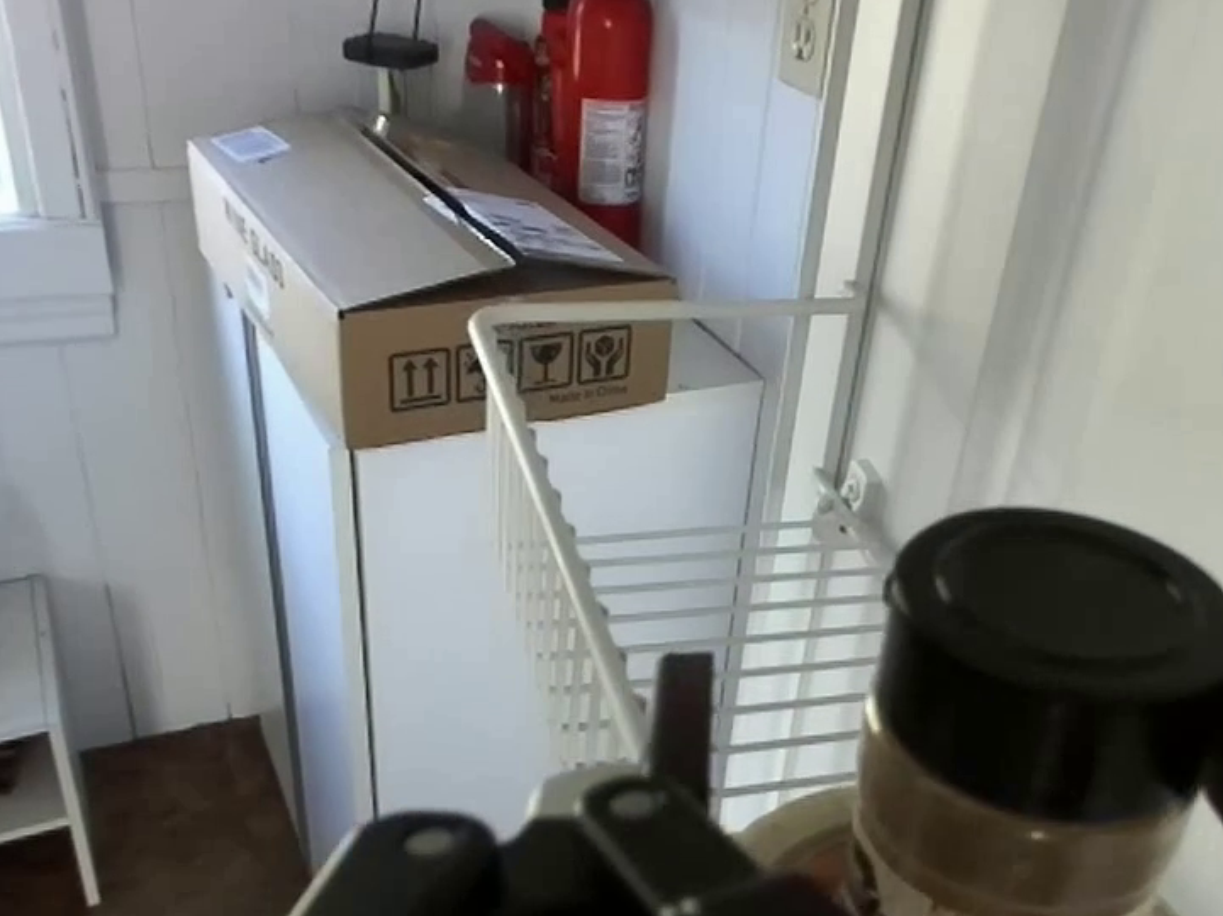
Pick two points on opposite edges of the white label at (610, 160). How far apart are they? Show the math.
True size ≈ 9.7 cm
Endpoints: (609, 205), (613, 101)
Size in pixels = √((613 − 609)² + (205 − 101)²) = 104 px
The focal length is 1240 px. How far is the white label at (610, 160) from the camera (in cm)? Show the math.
Depth = focal length × true size ÷ size in pixels = 1240 × 9.7 ÷ 104 = 115.7 cm
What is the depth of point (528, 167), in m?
1.359
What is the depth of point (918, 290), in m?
0.354
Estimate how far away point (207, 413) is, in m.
1.437
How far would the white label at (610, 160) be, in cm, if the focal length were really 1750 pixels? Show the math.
Depth = focal length × true size ÷ size in pixels = 1750 × 9.7 ÷ 104 = 163.2 cm
